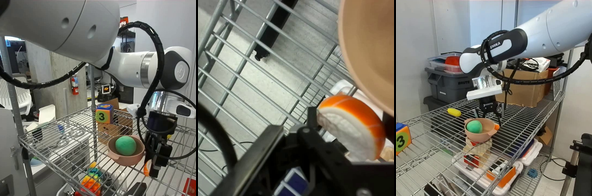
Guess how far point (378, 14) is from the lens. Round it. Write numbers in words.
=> twelve centimetres
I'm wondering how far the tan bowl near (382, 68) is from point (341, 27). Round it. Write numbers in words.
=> four centimetres
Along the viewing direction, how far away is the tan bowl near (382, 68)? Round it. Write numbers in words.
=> thirteen centimetres
